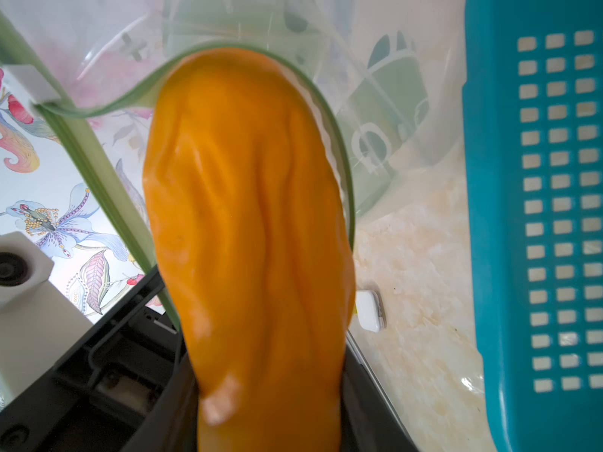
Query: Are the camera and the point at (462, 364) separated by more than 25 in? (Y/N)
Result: N
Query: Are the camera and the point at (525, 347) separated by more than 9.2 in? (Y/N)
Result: N
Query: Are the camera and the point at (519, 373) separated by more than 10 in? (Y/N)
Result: N
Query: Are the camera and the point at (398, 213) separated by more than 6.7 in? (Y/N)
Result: Y
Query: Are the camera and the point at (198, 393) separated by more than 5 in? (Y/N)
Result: N
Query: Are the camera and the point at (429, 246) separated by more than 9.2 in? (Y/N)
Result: Y
